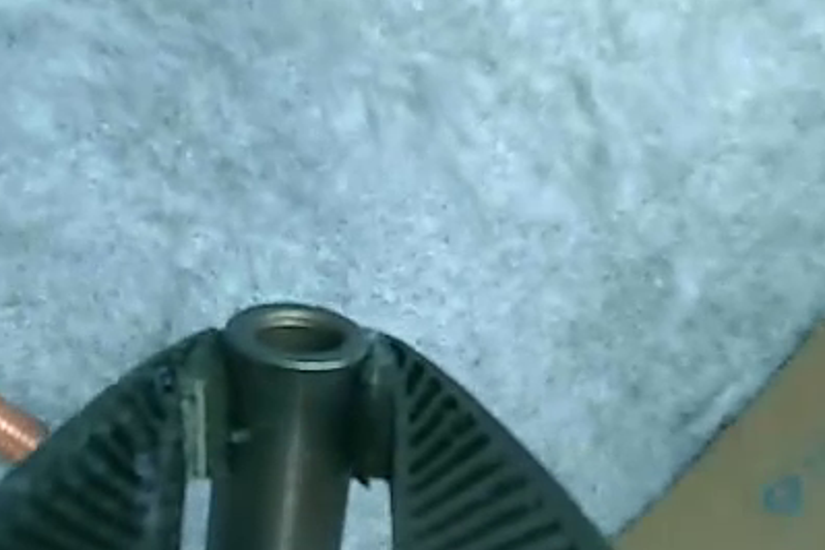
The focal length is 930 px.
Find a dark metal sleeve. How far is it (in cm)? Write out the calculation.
Position in the image: (313, 433)
Edges: (225, 451), (353, 461)
Size in the image = sqrt((353 - 225)^2 + (461 - 451)^2) = 128 px
Real size: about 1.6 cm
Depth = focal length * real size / size in the image = 930 * 1.6 / 128 = 11.6 cm
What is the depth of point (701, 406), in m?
0.176
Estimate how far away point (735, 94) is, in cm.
16.7
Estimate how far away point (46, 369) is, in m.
0.170
